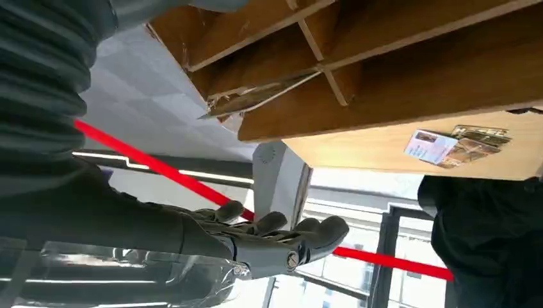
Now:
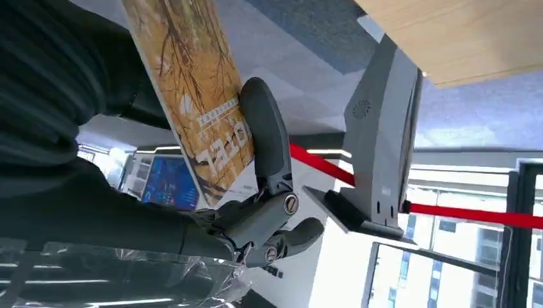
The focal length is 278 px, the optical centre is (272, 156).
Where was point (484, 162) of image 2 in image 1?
[366, 201]
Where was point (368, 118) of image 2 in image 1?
[272, 163]
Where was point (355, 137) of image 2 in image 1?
[259, 177]
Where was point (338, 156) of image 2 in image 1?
[247, 185]
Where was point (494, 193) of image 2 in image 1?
[370, 227]
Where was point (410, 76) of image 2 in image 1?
hidden
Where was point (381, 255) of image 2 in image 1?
[279, 281]
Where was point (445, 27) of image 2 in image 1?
[309, 136]
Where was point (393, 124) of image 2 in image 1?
[292, 170]
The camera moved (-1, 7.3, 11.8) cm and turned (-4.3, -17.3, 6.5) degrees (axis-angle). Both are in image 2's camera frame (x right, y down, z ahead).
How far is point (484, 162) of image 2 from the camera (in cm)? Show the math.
Match in image 1: (366, 201)
Lens distortion: small
With the camera's turn undone = (366, 201) rotated by (4.3, 17.3, -6.5) degrees = (477, 168)
Shift in x = 477 - 484 = -7 px, too small to triangulate
Depth by eye ≈ 275.1 cm
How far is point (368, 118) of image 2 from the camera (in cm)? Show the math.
Match in image 1: (272, 163)
Lens distortion: small
With the camera's turn undone = (272, 163) rotated by (4.3, 17.3, -6.5) degrees = (358, 137)
Shift in y = 137 - 118 = 19 px
Pixels from centre = 137 - 156 = -19 px
Depth = (focal length · move down - pixels from centre · move ahead) / shift = (278 · 7.3 - (-19) · 11.8) / 19 = (2029.4 - (-224.2)) / 19 = 2253.6 / 19 = 118.6 cm
